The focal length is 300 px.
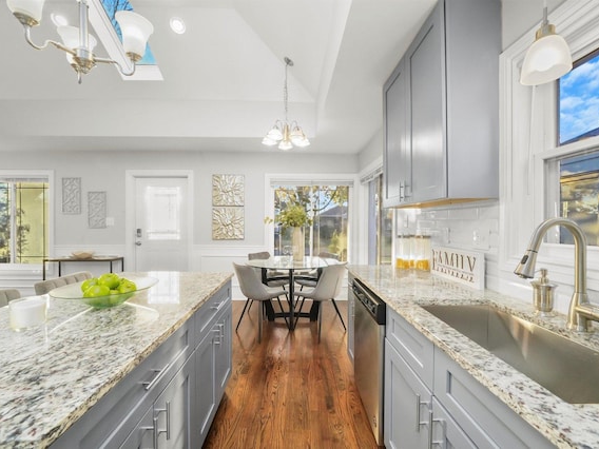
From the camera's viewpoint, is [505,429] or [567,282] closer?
[505,429]

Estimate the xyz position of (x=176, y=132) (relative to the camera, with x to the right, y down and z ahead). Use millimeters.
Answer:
(-1588, -1196, 3840)

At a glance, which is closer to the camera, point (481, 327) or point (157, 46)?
point (481, 327)

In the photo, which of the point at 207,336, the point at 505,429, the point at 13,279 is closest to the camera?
the point at 505,429

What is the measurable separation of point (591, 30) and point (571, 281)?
39.1 inches

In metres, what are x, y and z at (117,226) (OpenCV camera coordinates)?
(-2.85, 0.02, 4.67)

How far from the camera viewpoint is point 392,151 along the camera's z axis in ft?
7.32

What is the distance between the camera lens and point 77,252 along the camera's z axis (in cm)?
452

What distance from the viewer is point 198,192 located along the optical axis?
467 centimetres

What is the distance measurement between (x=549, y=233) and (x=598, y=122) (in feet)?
1.61

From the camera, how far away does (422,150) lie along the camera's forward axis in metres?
1.74

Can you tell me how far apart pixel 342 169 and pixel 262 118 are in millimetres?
1575

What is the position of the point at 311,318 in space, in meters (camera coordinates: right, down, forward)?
(0.16, 1.18, 3.70)

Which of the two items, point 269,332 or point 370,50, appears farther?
point 269,332

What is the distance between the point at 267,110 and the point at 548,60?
3217 mm

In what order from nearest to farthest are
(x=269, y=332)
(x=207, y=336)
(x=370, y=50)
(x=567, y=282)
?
(x=567, y=282)
(x=207, y=336)
(x=370, y=50)
(x=269, y=332)

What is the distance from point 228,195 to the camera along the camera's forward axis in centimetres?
468

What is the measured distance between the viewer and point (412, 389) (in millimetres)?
1195

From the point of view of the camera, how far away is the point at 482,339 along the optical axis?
4.33ft

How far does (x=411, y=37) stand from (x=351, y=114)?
1276 millimetres

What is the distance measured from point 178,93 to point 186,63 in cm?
37

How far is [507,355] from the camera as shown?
118cm

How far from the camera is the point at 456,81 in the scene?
1.49 metres
